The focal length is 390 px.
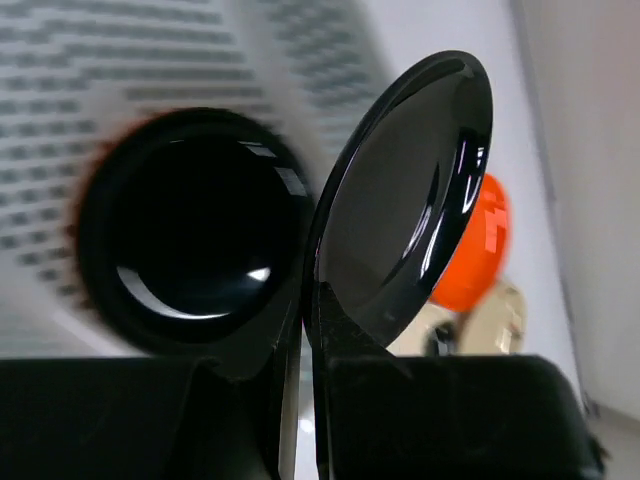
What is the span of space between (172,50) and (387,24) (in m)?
0.180

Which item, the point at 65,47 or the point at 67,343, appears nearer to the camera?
the point at 65,47

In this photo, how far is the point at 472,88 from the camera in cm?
16.8

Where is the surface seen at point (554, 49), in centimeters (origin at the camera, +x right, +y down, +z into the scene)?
(26.1, -22.1, 43.6)

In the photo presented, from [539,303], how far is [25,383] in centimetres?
65.8

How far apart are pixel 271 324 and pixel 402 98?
91 millimetres

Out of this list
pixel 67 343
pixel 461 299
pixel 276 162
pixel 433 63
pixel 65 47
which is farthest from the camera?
pixel 461 299

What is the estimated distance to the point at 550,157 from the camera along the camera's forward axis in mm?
525

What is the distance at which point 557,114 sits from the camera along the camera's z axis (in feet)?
1.581

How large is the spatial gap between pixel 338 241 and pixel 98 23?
17.3cm

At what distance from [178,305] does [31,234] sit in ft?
0.281

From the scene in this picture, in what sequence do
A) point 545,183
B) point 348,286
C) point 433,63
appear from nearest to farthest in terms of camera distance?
point 433,63 < point 348,286 < point 545,183

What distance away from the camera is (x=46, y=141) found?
193 mm

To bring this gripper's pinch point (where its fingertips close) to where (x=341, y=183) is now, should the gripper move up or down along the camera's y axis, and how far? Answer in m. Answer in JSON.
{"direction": "up", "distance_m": 0.036}

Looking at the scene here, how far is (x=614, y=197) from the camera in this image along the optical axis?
0.500 meters

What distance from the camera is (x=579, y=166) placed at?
1.661ft

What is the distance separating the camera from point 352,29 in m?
0.205

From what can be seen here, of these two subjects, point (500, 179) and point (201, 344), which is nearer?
point (201, 344)

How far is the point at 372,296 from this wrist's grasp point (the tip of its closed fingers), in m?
0.038

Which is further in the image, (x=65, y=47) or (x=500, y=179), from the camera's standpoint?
(x=500, y=179)

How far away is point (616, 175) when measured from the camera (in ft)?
1.575

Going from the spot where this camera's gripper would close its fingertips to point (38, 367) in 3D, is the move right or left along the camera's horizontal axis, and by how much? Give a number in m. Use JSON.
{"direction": "left", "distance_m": 0.019}

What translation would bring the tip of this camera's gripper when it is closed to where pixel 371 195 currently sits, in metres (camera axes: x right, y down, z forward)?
(0.024, -0.035, 0.000)

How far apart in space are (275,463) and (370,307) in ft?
0.346

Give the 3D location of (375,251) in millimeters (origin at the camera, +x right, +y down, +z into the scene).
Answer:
(22, 2, 166)

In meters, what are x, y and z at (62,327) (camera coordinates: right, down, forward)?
(-0.141, 0.044, 0.210)

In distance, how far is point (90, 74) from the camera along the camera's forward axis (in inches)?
7.85
